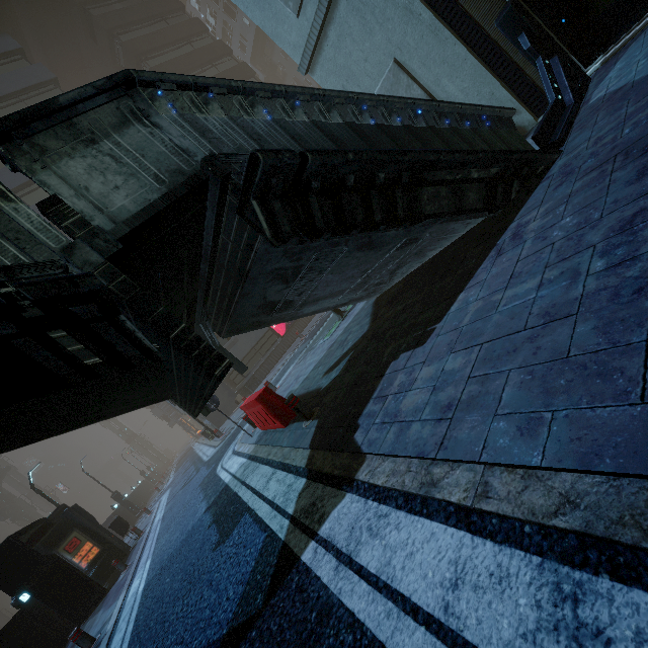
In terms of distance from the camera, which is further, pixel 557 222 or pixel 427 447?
pixel 557 222

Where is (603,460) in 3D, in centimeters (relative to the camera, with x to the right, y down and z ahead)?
(129, 63, 150)

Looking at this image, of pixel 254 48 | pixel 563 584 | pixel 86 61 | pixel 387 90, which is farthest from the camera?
pixel 254 48

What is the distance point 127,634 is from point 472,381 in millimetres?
7946

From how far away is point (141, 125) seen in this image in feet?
9.82

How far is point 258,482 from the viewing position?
5988mm

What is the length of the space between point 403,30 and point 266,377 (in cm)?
1804

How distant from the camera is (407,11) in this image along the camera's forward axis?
7.79m

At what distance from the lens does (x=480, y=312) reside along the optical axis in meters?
3.49

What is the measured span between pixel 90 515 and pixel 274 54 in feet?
193

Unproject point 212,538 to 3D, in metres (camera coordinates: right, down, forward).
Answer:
(-2.04, 3.91, 5.92)

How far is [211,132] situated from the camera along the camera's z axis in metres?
3.27

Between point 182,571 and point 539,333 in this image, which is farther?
point 182,571

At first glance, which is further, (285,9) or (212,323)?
(285,9)

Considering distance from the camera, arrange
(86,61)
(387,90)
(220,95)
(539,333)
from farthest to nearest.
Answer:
(86,61), (387,90), (220,95), (539,333)

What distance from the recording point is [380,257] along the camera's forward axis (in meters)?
5.80

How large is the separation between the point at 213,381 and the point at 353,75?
10403 mm

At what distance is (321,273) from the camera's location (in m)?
5.47

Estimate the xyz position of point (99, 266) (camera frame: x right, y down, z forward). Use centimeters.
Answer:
(-164, -42, 237)

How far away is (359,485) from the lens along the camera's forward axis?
317cm

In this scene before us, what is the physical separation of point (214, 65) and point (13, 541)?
1498 inches

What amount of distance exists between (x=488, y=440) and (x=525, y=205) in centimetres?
395

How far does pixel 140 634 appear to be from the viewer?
540cm
